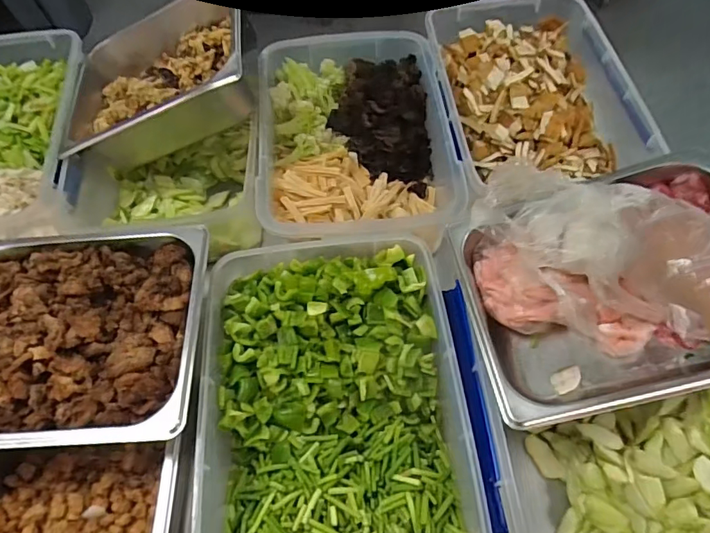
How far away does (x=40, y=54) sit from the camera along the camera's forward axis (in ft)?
3.023

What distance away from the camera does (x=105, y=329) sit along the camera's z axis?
1.816ft

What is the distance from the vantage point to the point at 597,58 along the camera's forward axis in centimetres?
83.4

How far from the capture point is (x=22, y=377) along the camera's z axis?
20.21 inches

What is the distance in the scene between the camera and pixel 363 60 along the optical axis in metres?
0.843

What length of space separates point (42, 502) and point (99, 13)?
7.777 feet

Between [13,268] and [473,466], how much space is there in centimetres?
59.5

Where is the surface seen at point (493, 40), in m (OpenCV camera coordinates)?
(0.239, -0.390, 0.854)

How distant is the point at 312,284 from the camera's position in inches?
24.39

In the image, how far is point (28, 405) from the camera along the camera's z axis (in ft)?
1.692

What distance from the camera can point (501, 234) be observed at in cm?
59.4

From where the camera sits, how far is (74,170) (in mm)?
752

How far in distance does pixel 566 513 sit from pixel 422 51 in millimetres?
685

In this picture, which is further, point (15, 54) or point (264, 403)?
point (15, 54)

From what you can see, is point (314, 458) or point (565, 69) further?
point (565, 69)

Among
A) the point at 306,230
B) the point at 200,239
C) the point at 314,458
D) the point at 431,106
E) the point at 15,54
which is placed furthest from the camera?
the point at 15,54

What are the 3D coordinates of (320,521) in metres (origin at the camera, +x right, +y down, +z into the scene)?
(-0.036, 0.270, 0.523)

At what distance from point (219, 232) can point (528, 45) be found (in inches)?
23.32

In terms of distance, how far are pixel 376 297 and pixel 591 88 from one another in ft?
1.811

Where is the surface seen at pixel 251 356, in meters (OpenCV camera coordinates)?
(-0.119, 0.104, 0.572)

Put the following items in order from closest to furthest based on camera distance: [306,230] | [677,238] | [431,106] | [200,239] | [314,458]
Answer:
[677,238], [314,458], [200,239], [306,230], [431,106]

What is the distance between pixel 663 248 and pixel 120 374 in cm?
55.3
